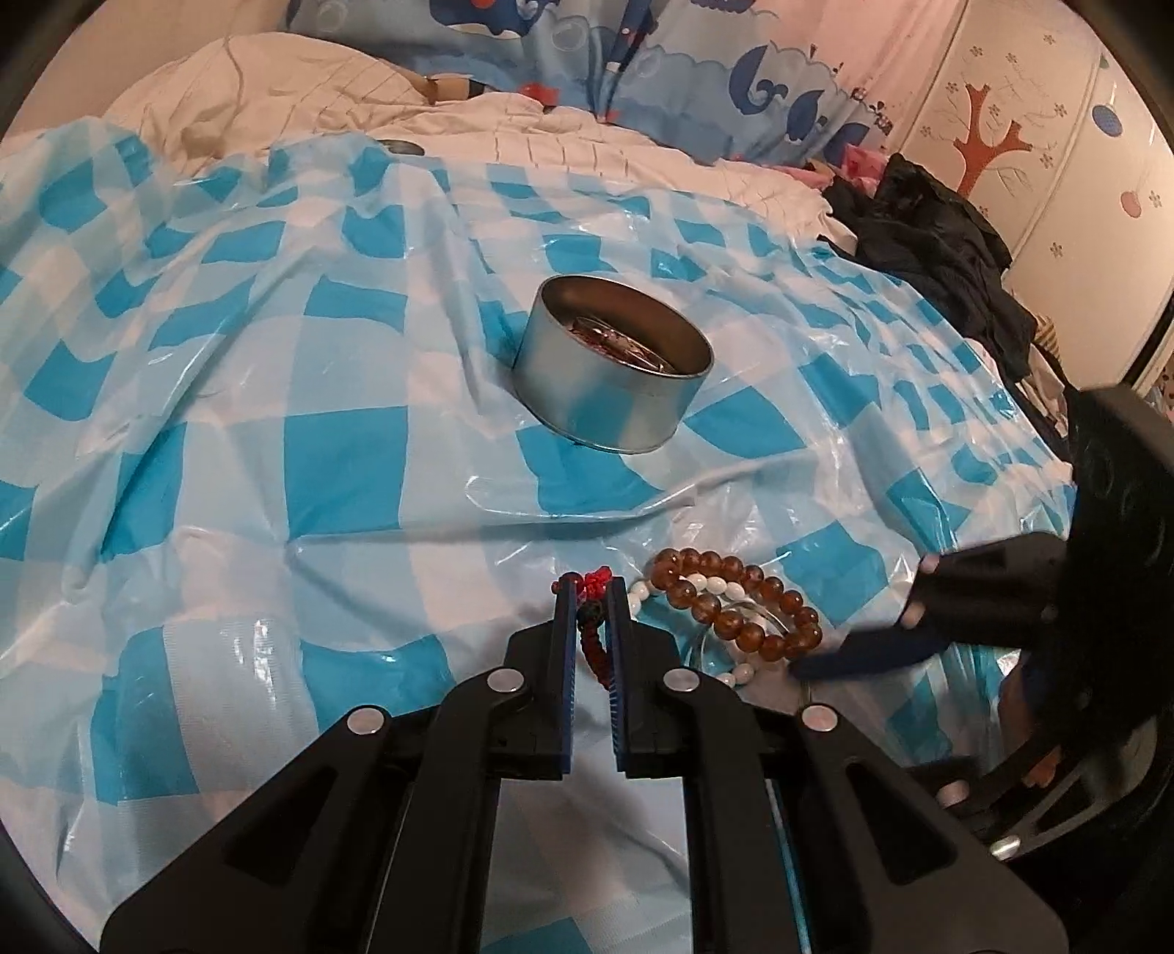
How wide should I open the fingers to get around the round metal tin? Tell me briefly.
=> Roughly 8.9 centimeters.
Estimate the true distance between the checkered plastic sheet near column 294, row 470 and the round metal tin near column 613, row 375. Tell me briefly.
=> Around 14.3 centimeters, point to point.
